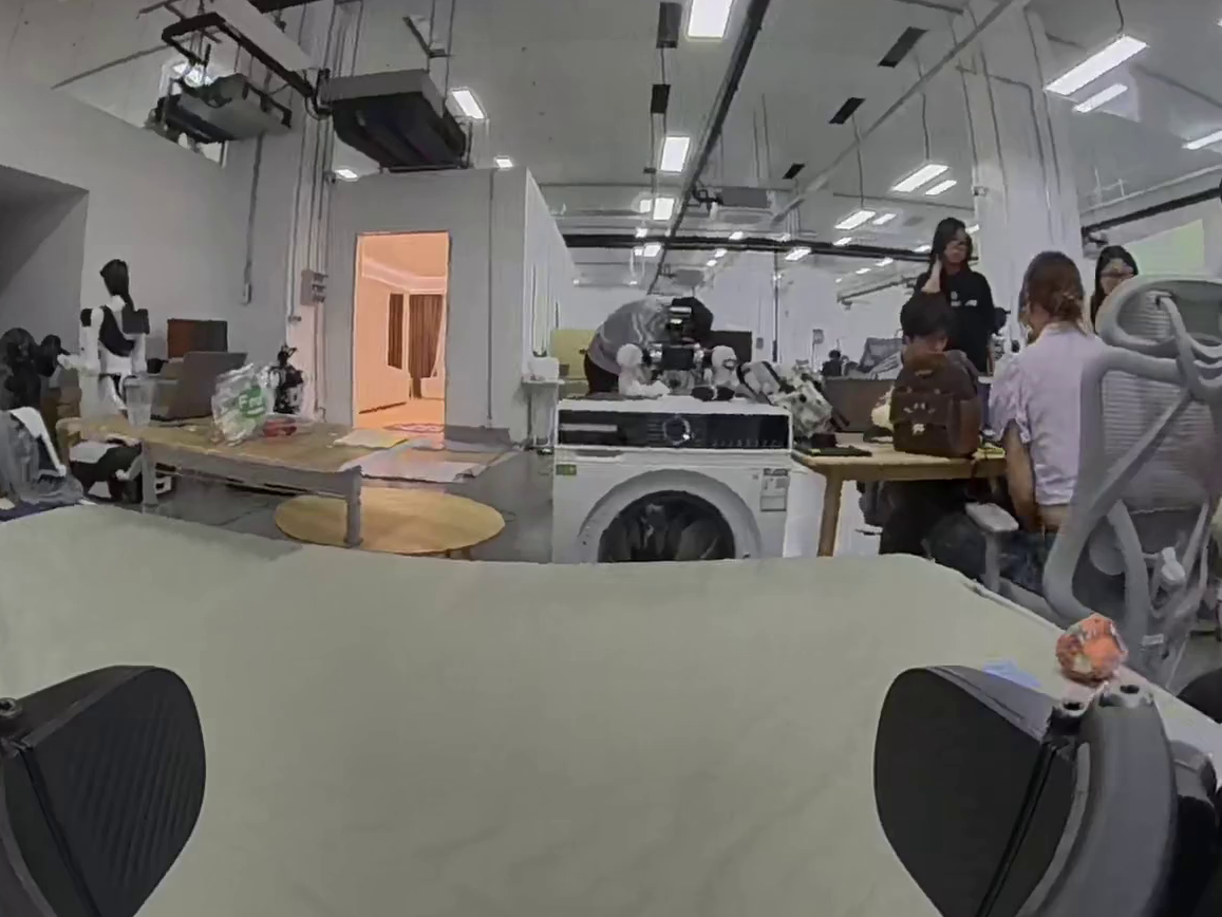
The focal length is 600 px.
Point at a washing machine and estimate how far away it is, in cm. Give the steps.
Pixel: (654, 479)
Edge pixels: (553, 479), (789, 479)
Apparent span = 789 - 553 = 236 px
Real span ≈ 57.9 cm
Depth = focal length * real span / apparent span = 600 * 57.9 / 236 = 147.2 cm
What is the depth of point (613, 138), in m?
8.46
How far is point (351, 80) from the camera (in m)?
4.95
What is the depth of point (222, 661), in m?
0.62
